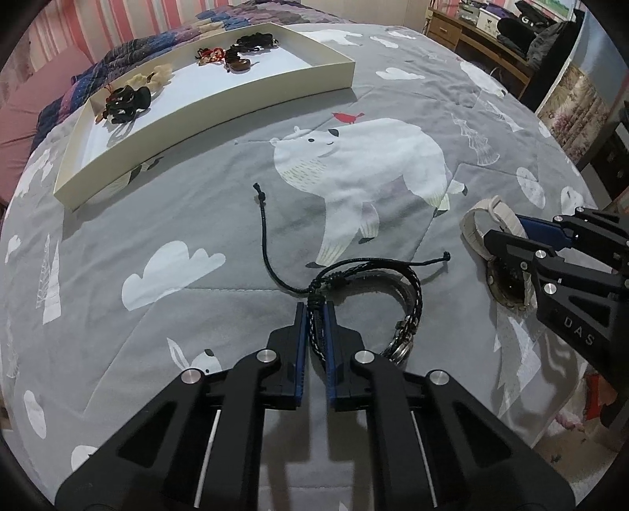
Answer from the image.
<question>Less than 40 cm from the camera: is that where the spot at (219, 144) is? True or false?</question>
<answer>true</answer>
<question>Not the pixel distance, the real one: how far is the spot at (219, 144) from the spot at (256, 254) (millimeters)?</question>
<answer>about 108 mm</answer>
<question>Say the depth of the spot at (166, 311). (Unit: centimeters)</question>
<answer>about 12.5 cm</answer>
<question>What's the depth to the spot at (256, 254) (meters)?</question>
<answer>about 0.142 m</answer>
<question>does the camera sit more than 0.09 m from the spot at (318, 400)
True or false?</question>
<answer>true</answer>
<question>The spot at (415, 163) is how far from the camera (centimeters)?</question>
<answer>about 18.0 cm</answer>
